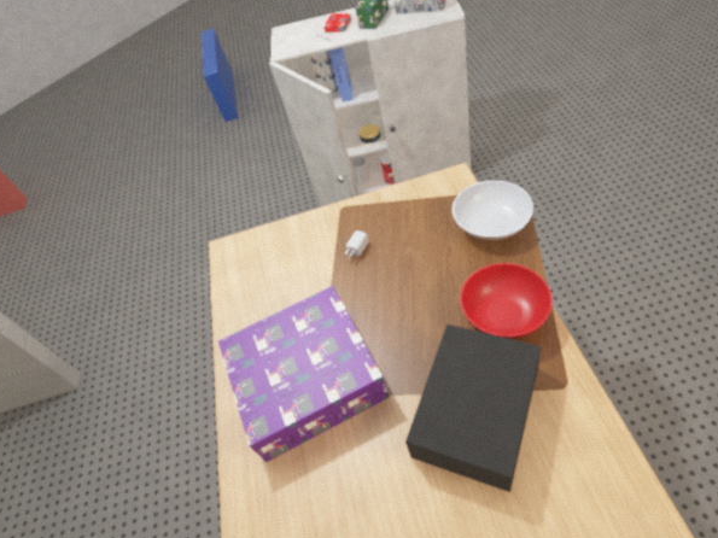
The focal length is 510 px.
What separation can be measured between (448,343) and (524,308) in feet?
0.614

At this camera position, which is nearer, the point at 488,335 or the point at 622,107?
the point at 488,335

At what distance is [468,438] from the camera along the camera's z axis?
0.737 meters

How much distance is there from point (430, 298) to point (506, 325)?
154 mm

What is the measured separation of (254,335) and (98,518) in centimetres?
101.4

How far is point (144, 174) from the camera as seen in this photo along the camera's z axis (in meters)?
2.557

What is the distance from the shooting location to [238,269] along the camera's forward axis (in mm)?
1143

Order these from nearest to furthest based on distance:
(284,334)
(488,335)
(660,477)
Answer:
(488,335) → (284,334) → (660,477)

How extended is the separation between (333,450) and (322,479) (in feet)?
0.156

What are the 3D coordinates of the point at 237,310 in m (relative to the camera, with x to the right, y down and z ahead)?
(-0.255, 0.087, 1.069)

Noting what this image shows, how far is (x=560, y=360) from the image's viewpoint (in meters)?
0.859

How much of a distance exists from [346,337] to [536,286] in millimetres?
358

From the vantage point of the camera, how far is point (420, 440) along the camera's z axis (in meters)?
0.749

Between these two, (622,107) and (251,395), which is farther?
(622,107)

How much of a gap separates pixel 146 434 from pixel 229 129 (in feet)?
5.310

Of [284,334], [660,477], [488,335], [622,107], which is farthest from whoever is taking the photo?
[622,107]

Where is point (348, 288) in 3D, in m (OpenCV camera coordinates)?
(-0.022, 0.041, 1.046)

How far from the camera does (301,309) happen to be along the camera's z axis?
93.8 centimetres

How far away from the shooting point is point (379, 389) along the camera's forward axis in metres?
0.843

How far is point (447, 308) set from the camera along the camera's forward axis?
96.9 centimetres

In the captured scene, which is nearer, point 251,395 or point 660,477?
point 251,395

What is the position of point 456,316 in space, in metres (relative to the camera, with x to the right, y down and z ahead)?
(0.184, 0.090, 0.953)

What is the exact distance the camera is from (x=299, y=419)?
804mm
